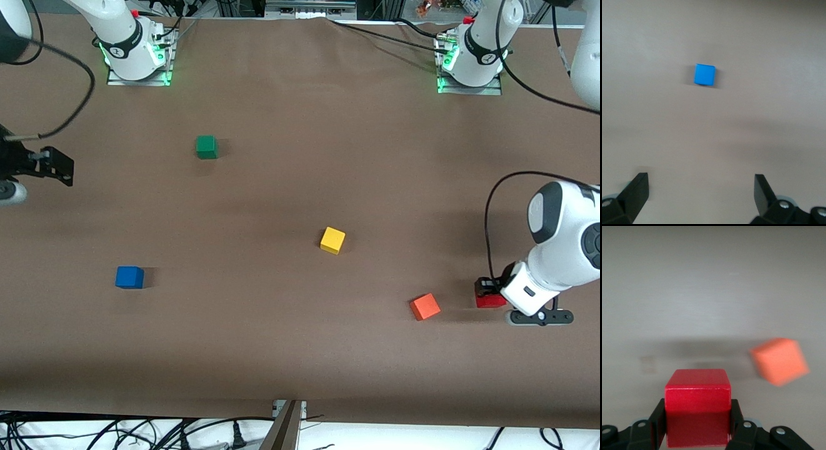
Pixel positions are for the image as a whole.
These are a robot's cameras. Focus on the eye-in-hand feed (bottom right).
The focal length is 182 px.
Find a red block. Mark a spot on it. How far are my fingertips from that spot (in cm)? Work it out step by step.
Where the fingertips would meet: pixel (698, 408), depth ≈ 16.4 cm
Red block: pixel (697, 406), depth ≈ 13.2 cm
Forward = object depth − fingertip depth = 13.2 − 16.4 = -3.2 cm
Right of the fingertips ≈ 0.1 cm
Down from the fingertips ≈ -1.4 cm
Straight-line distance = √(forward² + right² + down²) = √((-3.2)² + 0.1² + (-1.4)²) = 3.5 cm
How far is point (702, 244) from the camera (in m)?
0.261
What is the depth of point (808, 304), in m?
0.277
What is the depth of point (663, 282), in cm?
26.2
